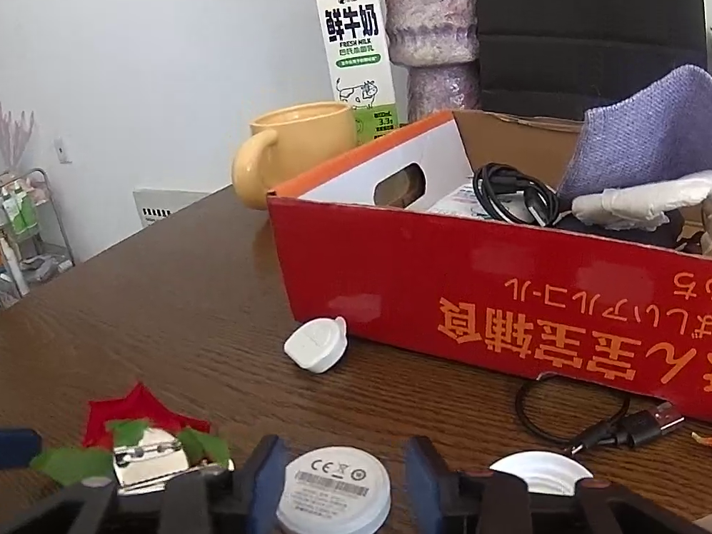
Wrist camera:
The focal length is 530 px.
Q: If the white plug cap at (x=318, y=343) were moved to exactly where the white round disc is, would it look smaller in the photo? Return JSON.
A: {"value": "no"}
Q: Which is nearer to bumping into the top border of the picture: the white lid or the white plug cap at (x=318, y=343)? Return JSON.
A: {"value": "the white plug cap"}
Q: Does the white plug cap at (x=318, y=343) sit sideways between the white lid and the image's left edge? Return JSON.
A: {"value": "yes"}
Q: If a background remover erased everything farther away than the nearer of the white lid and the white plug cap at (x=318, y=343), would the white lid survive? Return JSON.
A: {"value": "yes"}
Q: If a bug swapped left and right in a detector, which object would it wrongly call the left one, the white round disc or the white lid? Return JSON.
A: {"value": "the white lid"}
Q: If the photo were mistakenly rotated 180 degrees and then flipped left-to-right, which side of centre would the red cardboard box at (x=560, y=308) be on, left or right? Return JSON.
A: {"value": "right"}
